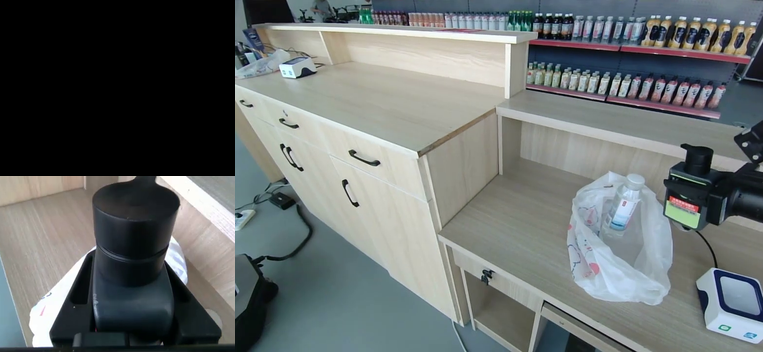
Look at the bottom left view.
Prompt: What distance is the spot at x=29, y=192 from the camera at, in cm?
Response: approx. 52.7 cm

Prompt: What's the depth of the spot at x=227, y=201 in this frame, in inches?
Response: approx. 9.9 in

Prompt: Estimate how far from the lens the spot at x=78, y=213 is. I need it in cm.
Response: approx. 52.8 cm

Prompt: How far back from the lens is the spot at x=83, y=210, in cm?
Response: approx. 53.9 cm

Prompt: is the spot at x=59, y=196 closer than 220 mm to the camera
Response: no

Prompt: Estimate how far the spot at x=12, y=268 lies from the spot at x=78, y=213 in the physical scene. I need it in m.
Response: approx. 0.264 m

